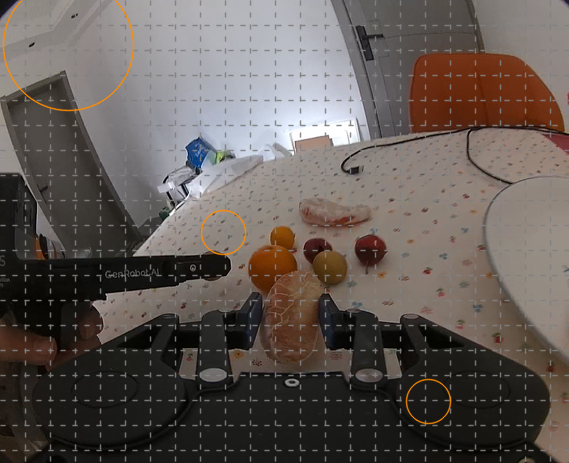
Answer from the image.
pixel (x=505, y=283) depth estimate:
4 in
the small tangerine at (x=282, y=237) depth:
10 in
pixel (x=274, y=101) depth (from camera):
61 in
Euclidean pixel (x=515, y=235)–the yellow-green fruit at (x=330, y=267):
6 in
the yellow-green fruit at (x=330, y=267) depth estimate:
8 in
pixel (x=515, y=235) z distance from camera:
6 in
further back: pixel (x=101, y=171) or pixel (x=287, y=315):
pixel (x=101, y=171)
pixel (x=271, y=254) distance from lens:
8 in
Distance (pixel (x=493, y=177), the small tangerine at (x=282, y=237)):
10 in
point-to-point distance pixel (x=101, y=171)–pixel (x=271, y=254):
103 in
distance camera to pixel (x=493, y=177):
9 in
